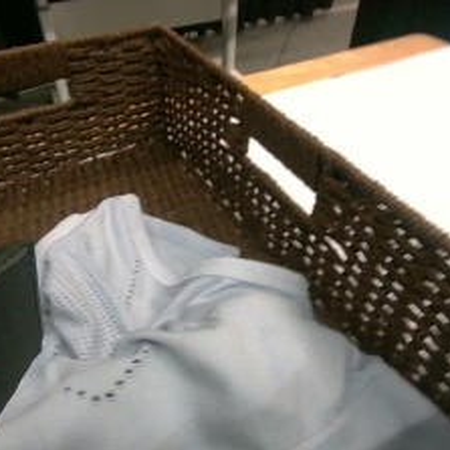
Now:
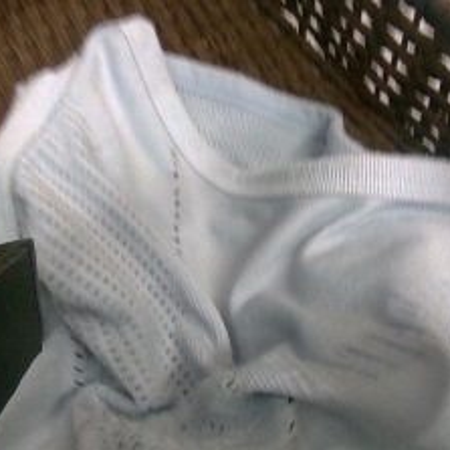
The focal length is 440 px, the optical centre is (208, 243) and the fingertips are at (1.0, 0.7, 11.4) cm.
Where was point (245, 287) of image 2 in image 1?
[156, 323]
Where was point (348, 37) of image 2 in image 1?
[251, 212]
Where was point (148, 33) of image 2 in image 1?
[134, 202]
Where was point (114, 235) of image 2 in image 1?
[90, 287]
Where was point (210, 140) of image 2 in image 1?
[162, 260]
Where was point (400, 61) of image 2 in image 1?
[271, 223]
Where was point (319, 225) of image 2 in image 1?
[198, 290]
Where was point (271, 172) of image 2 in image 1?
[186, 272]
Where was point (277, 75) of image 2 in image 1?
[213, 231]
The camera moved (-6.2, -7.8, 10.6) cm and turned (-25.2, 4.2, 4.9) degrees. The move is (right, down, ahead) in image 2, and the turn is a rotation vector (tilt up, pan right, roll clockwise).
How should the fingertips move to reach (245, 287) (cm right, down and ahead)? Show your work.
In image 1: (156, 323)
Lens distortion: small
With the camera's turn undone = (156, 323) rotated by (25.2, -4.2, -4.9) degrees = (120, 132)
Parallax in y = 132 - 287 = -155 px
Pixels from centre = 132 - 243 = -111 px
Depth = (focal length * move down - pixels from centre * move ahead) / parallax = (440 * (-7.8) - (-111) * 10.6) / (-155) = (-3432 - (-1176.6)) / (-155) = -2255.4 / (-155) = 14.6 cm
Right of the camera = (x - centre x) * depth / focal length = (245 - 208) * 14.6 / 440 = 1.2 cm
Down from the camera = (y - centre y) * depth / focal length = (287 - 243) * 14.6 / 440 = 1.5 cm
Offset = (right, down, depth) - fingertips = (1.2, 1.5, 14.6) - (1.0, 0.7, 11.4) = (0.2, 0.8, 3.2) cm
Would closing now pinch that exact spot? no
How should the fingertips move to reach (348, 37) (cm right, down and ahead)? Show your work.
In image 1: (251, 212)
Lens distortion: small
With the camera's turn undone = (251, 212) rotated by (25.2, -4.2, -4.9) degrees = (210, -5)
Parallax in x = 210 - 348 = -138 px
Pixels from centre = 210 - 208 = 2 px
Depth = (focal length * move right - pixels from centre * move ahead) / parallax = (440 * (-6.2) - 2 * 10.6) / (-138) = (-2728 - 21.2) / (-138) = -2749.2 / (-138) = 19.9 cm
Right of the camera = (x - centre x) * depth / focal length = (348 - 208) * 19.9 / 440 = 6.3 cm
Down from the camera = (y - centre y) * depth / focal length = (37 - 243) * 19.9 / 440 = -9.3 cm
Offset = (right, down, depth) - fingertips = (6.3, -9.3, 19.9) - (1.0, 0.7, 11.4) = (5.3, -10.0, 8.5) cm
Would closing now pinch that exact spot? no
